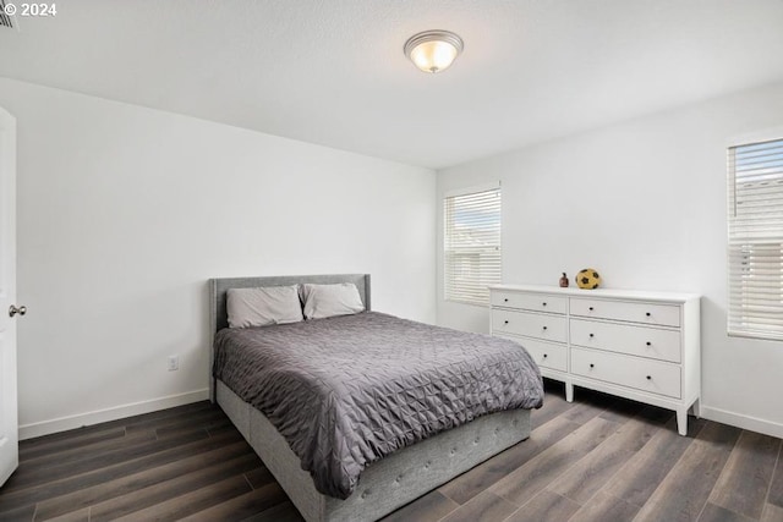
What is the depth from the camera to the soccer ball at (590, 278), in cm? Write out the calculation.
Edges: (575, 278), (601, 278)
Real size parallel to the image plane ≈ 22.8 cm
Size in pixels = 601 − 575 = 26 px
Focal length ≈ 380 px
Distance = focal length × real size / size in pixels = 380 × 22.8 / 26 = 333.2 cm
